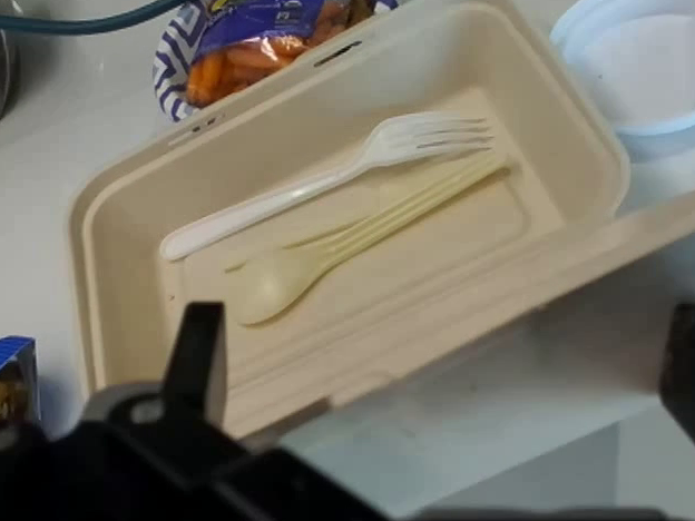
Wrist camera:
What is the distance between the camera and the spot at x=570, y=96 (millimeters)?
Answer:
330
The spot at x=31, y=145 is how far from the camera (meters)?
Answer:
0.573
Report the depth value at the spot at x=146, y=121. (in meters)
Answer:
0.531
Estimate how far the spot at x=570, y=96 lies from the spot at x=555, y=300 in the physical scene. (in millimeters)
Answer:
197
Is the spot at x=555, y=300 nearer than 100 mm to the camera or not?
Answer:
no
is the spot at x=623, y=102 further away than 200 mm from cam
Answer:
yes
